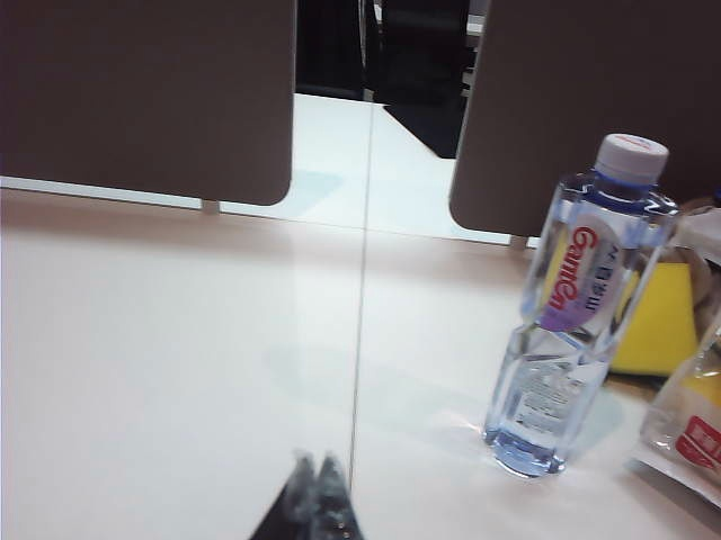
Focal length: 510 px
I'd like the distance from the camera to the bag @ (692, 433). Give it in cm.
34.8 cm
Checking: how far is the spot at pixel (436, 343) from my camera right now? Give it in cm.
48.2 cm
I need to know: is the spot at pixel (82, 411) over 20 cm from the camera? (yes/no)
Yes
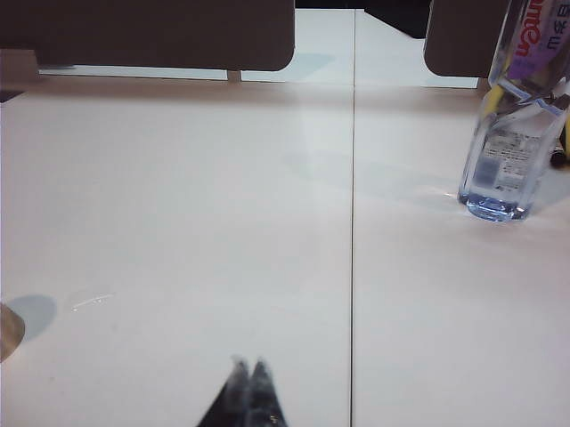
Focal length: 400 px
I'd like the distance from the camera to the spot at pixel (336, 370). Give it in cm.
23.8 cm
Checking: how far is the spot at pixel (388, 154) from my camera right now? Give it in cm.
46.5 cm
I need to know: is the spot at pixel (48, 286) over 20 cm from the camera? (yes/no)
Yes
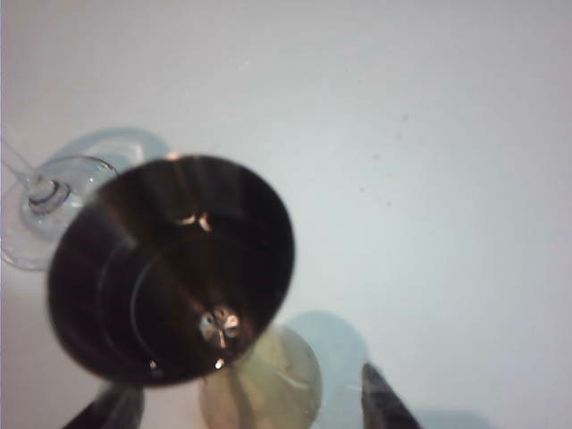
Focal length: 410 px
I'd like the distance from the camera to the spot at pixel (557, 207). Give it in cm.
20.9 cm
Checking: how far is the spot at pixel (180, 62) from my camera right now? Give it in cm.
29.3 cm
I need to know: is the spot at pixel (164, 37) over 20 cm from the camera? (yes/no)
Yes
